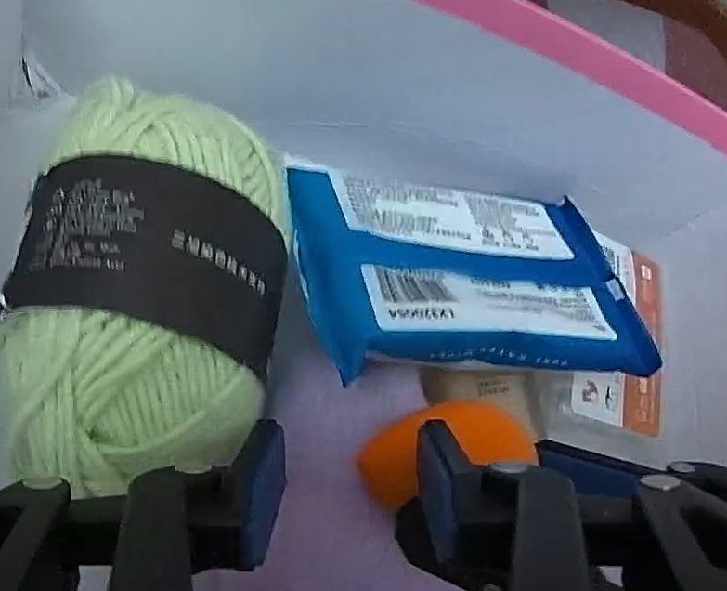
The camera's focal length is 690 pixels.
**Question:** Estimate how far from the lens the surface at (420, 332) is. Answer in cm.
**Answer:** 18.5 centimetres, roughly.

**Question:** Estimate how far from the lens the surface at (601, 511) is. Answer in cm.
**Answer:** 9.5 centimetres, roughly.

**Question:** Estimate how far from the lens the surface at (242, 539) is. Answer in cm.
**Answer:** 9.6 centimetres, roughly.

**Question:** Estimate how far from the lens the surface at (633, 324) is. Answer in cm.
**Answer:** 22.7 centimetres, roughly.

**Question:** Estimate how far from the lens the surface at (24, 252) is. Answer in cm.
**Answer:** 15.2 centimetres, roughly.

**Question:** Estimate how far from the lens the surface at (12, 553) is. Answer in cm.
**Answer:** 7.2 centimetres, roughly.

